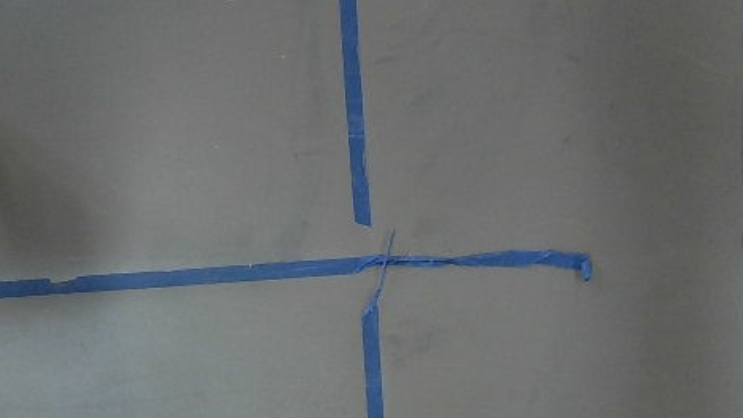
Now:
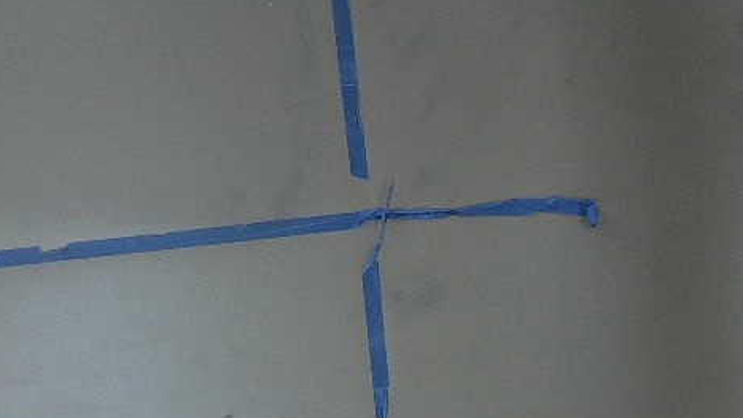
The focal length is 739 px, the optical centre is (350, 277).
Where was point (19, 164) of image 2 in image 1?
[35, 199]
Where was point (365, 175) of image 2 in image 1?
[367, 222]
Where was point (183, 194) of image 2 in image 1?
[192, 234]
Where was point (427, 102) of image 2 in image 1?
[430, 155]
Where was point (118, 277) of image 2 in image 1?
[125, 311]
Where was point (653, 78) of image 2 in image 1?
[648, 141]
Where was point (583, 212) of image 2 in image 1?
[577, 266]
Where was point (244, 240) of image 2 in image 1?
[249, 281]
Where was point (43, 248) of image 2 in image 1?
[53, 280]
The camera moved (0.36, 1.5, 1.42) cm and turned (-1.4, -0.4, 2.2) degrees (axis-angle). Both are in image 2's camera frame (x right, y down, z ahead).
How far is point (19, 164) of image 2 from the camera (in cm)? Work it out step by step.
In image 1: (35, 199)
Lens distortion: small
With the camera's turn undone = (35, 199) rotated by (1.4, 0.4, -2.2) degrees = (37, 193)
Shift in y = 193 - 164 = 29 px
Pixels from centre = 193 - 277 = -84 px
Depth = (focal length * move down - pixels from centre * move ahead) / shift = (739 * 1.5 - (-84) * 1.42) / 29 = (1108.5 - (-119.28)) / 29 = 1227.78 / 29 = 42.3 cm
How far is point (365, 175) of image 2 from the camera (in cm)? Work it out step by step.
In image 1: (367, 222)
Lens distortion: small
With the camera's turn undone = (367, 222) rotated by (1.4, 0.4, -2.2) degrees = (370, 203)
Shift in y = 203 - 175 = 28 px
Pixels from centre = 203 - 277 = -74 px
Depth = (focal length * move down - pixels from centre * move ahead) / shift = (739 * 1.5 - (-74) * 1.42) / 28 = (1108.5 - (-105.08)) / 28 = 1213.58 / 28 = 43.3 cm
